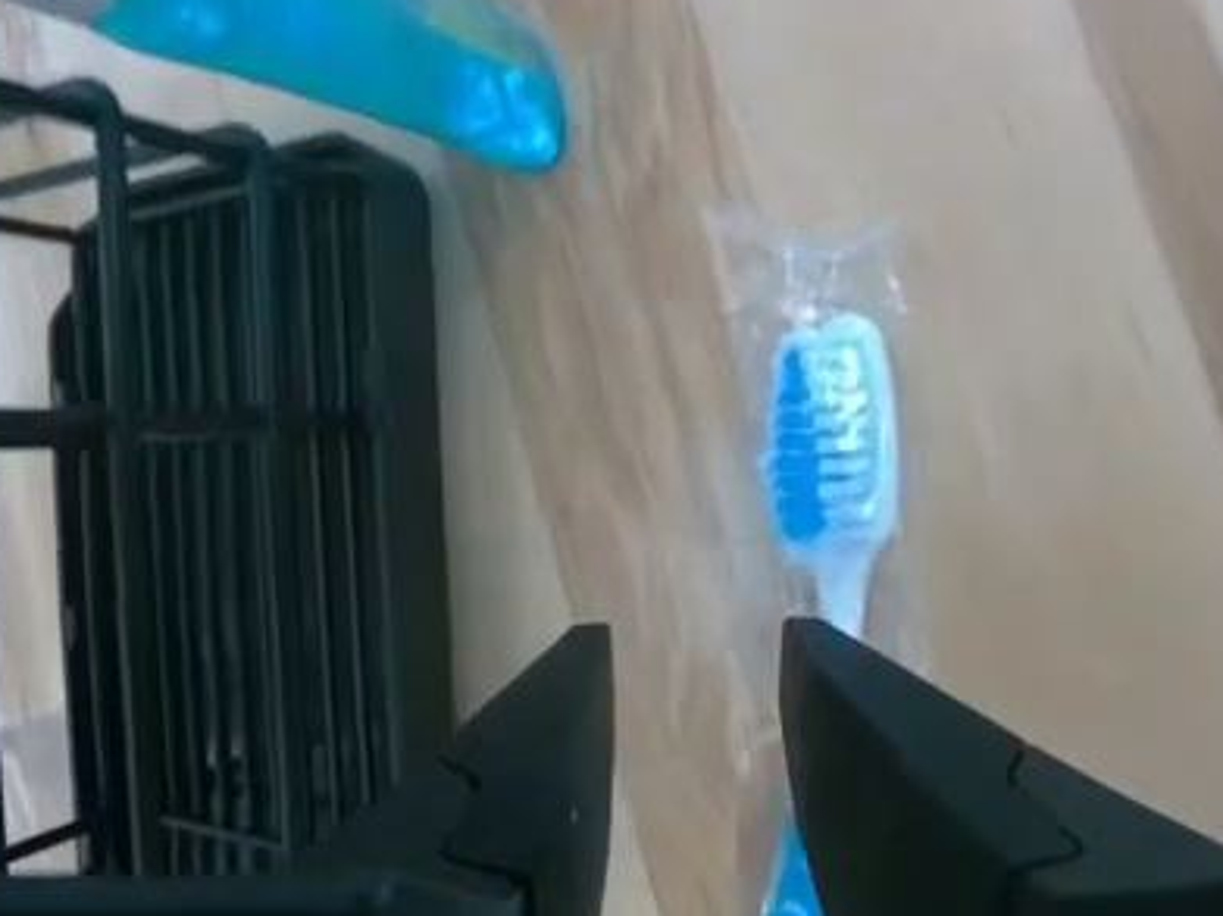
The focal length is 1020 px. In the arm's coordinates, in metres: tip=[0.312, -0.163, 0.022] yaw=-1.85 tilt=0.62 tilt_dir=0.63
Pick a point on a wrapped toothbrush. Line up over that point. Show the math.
Wrapped toothbrush: at (836, 526)
Going straight down, the gripper lands at: (816, 611)
Error right in the picture ≈ 0.003 m
Error up in the picture ≈ 0.012 m
Picture right, in the arm's axes = (cos(yaw), sin(yaw)) = (cos(-1.85), sin(-1.85)) = (-0.276, -0.961)
Picture up, in the arm's axes = (-sin(yaw), cos(yaw)) = (0.961, -0.276)
Move = error right · picture right + error up · picture up = 0.003 · (-0.276, -0.961) + 0.012 · (0.961, -0.276) = (0.011, -0.006) m
Target = tip + move = (0.312, -0.163) + (0.011, -0.006) = (0.323, -0.169) m
Distance to move = √(0.011² + (-0.006)²) = 0.013 m
Already lined up (within 0.02 m)? 0.013 < 0.02, so yes
